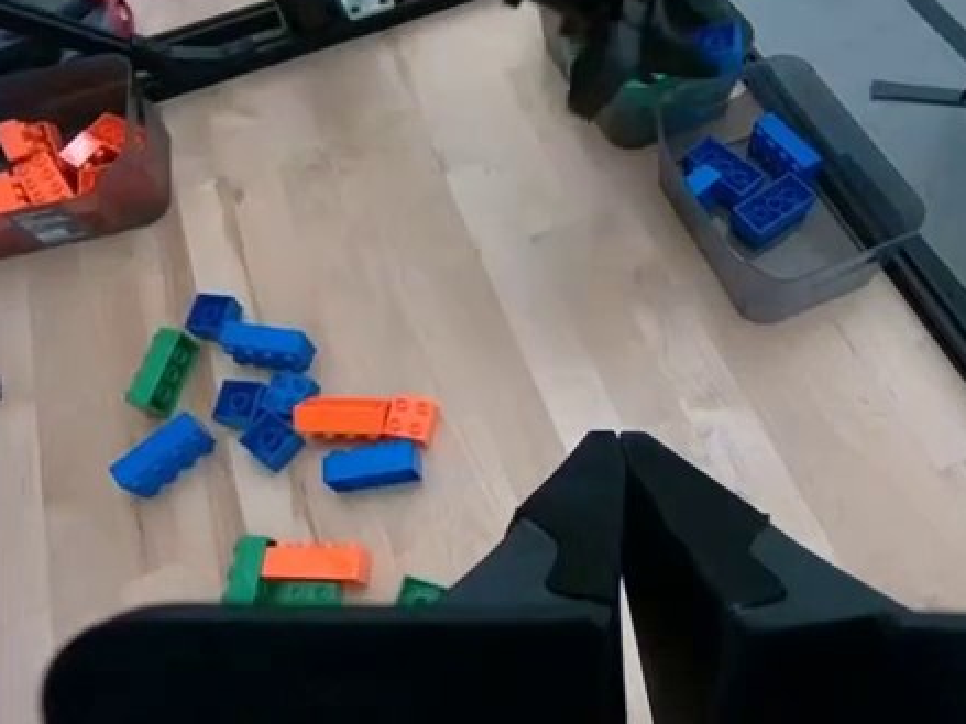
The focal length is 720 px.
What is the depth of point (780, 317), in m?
0.564
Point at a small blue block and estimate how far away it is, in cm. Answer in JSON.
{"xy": [216, 309], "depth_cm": 57.5}
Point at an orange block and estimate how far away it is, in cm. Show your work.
Location: (335, 417)
Edges: (293, 415), (385, 420)
Size in pixels = sqrt((385 - 293)^2 + (420 - 415)^2) = 92 px
Actual size: about 6.8 cm
Depth = focal length * actual size / size in pixels = 720 * 6.8 / 92 = 53.2 cm
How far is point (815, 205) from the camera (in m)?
0.608
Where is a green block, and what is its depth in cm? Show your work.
Location: (152, 395)
Edges: (145, 409), (183, 333)
Size in pixels = sqrt((183 - 145)^2 + (409 - 333)^2) = 85 px
Actual size: about 6.6 cm
Depth = focal length * actual size / size in pixels = 720 * 6.6 / 85 = 55.9 cm
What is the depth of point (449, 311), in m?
0.586
